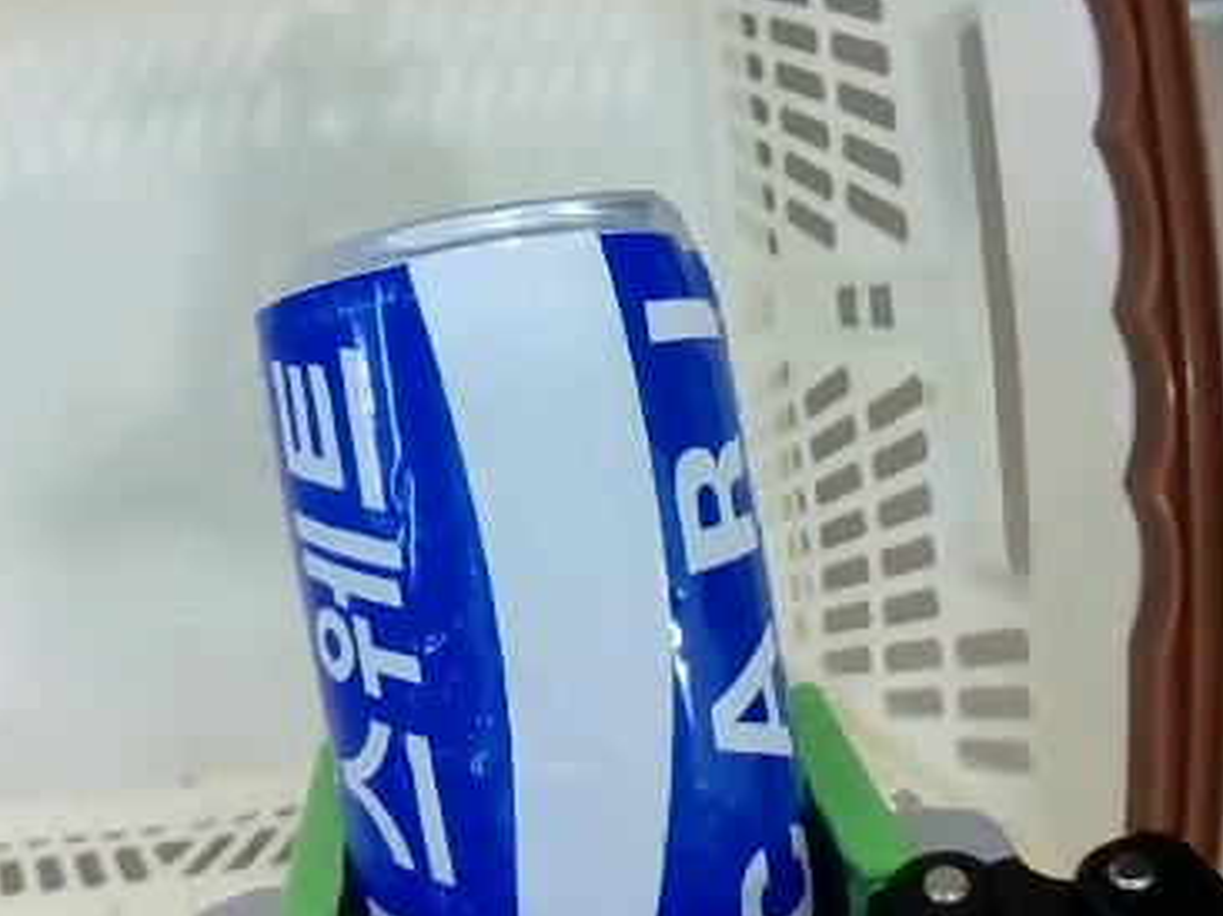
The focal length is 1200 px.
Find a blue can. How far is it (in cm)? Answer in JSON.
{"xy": [506, 429], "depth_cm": 10.6}
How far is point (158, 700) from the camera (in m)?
0.334
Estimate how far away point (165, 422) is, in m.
0.329
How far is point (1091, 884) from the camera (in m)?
0.098
